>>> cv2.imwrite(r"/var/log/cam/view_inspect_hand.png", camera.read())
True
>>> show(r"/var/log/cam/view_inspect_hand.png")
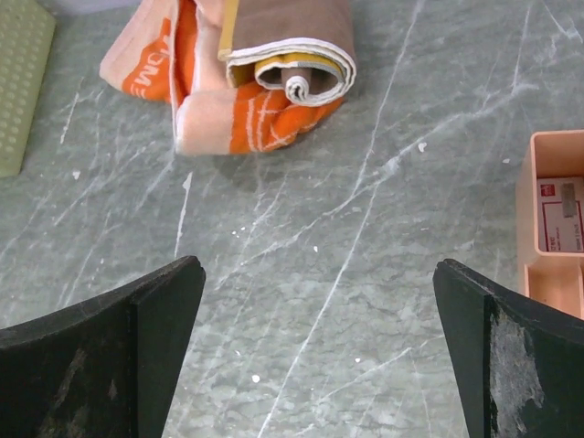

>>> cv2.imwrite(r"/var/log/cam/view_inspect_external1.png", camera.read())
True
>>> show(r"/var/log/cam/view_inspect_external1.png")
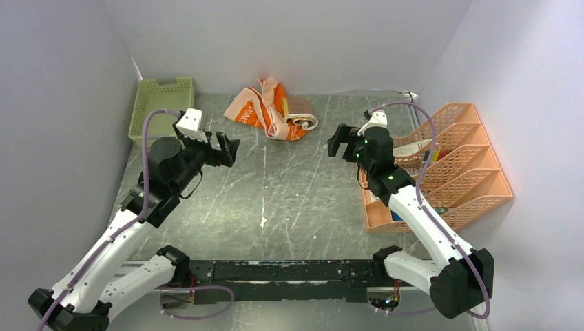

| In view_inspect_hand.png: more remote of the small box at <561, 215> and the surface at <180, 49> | surface at <180, 49> |
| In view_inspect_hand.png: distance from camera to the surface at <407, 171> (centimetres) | 37 |
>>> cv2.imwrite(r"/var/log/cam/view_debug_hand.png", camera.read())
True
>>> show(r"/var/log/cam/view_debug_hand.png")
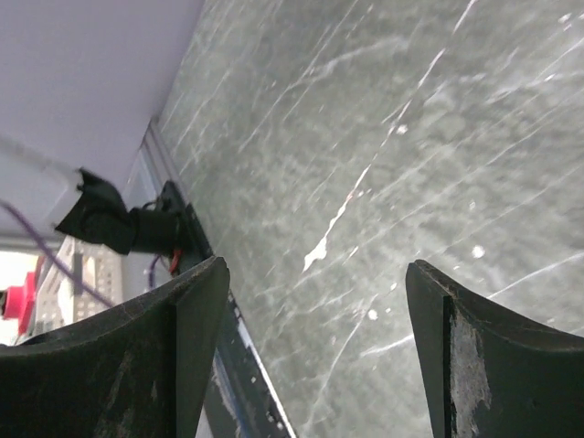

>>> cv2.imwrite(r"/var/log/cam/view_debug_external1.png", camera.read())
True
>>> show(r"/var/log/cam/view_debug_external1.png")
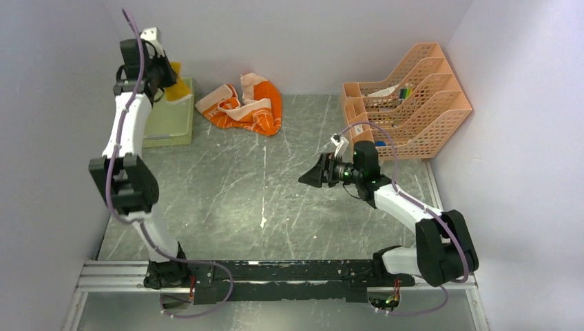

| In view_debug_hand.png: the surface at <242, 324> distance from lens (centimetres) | 43 |
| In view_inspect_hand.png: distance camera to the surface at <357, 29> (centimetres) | 44 |
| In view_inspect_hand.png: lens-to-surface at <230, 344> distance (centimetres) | 39 |
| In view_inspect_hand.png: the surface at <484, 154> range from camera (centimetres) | 34 |
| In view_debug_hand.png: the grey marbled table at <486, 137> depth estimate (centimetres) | 24 |
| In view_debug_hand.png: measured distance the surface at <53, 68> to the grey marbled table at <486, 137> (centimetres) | 67 |
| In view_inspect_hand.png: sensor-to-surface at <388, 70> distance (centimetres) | 41 |
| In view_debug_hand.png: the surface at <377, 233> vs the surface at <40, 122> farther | surface at <40, 122> |
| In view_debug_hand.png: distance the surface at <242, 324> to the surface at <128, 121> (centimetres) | 50 |
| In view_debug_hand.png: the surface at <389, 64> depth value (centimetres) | 32 |
